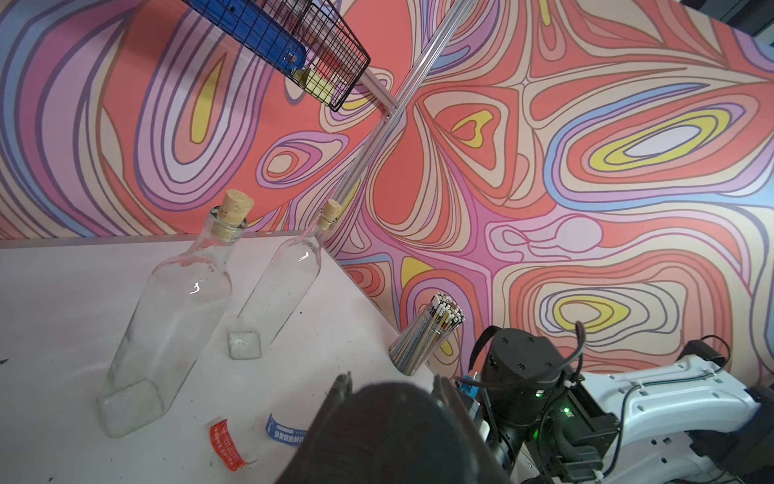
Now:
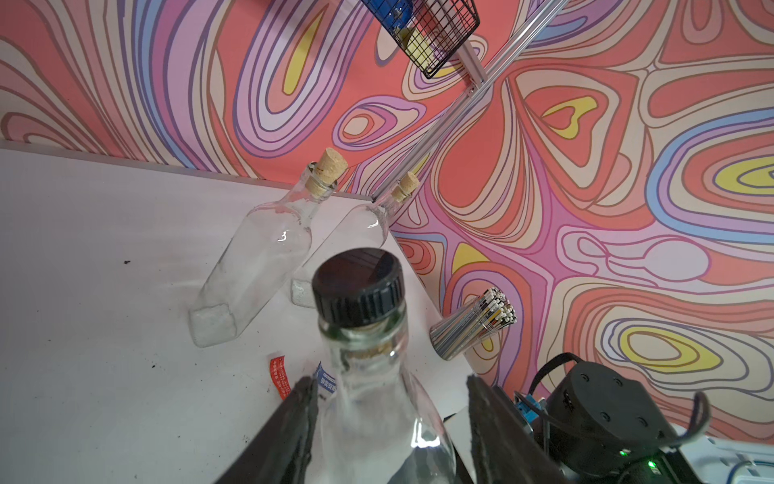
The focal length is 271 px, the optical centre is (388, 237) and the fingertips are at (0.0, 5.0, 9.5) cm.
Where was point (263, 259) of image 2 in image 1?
[178, 318]
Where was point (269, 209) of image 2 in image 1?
[175, 262]
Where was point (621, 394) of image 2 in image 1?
[533, 348]
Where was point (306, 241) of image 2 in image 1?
[227, 287]
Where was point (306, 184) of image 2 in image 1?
[213, 229]
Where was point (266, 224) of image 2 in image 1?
[175, 280]
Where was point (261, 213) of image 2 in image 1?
[167, 269]
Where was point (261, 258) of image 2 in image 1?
[176, 317]
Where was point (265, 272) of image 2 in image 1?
[183, 330]
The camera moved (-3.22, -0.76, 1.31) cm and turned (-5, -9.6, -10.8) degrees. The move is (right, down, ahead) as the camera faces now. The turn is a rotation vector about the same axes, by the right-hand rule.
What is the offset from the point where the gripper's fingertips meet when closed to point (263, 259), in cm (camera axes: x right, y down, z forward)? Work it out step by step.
In image 1: (178, 318)
Lens distortion: small
With the camera's turn undone = (178, 318) rotated by (5, 9.6, 10.8) degrees = (237, 254)
Shift in x = 237 − 263 = -26 px
Pixels from centre = 237 − 388 = -151 px
Depth = (focal length × move right − pixels from centre × move ahead) ÷ shift = (271 × (-3.22) − (-151) × 1.31) ÷ (-26) = (-872.62 − (-197.81)) ÷ (-26) = -674.81 ÷ (-26) = 26.0 cm
Right of the camera = (x − centre x) × depth ÷ focal length = (263 − 388) × 26.0 ÷ 271 = -12.0 cm
Down from the camera = (y − centre y) × depth ÷ focal length = (259 − 237) × 26.0 ÷ 271 = 2.1 cm
Offset = (right, down, depth) − fingertips = (-12.0, 2.1, 26.0) − (0.0, 5.0, 9.5) = (-12.0, -2.9, 16.5) cm
Between the fingers? no
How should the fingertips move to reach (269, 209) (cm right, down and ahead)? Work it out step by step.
In image 1: (175, 262)
Lens distortion: small
With the camera's turn undone = (175, 262) rotated by (5, 9.6, 10.8) degrees = (241, 205)
Shift in x = 241 − 269 = -28 px
Pixels from centre = 241 − 388 = -147 px
Depth = (focal length × move right − pixels from centre × move ahead) ÷ shift = (271 × (-3.22) − (-147) × 1.31) ÷ (-28) = (-872.62 − (-192.57)) ÷ (-28) = -680.05 ÷ (-28) = 24.3 cm
Right of the camera = (x − centre x) × depth ÷ focal length = (269 − 388) × 24.3 ÷ 271 = -10.7 cm
Down from the camera = (y − centre y) × depth ÷ focal length = (209 − 237) × 24.3 ÷ 271 = -2.5 cm
Offset = (right, down, depth) − fingertips = (-10.7, -2.5, 24.3) − (0.0, 5.0, 9.5) = (-10.7, -7.5, 14.8) cm
Between the fingers? no
